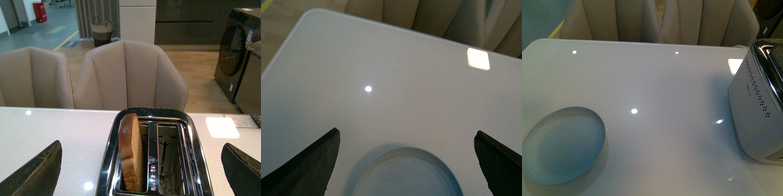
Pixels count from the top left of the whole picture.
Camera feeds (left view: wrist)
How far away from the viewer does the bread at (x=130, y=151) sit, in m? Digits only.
0.27
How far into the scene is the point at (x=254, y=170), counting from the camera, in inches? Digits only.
3
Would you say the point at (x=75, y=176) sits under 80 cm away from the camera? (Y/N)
Y
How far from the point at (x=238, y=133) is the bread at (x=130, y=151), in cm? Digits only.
50
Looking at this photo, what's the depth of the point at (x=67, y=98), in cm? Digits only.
78
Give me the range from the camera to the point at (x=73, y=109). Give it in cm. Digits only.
75
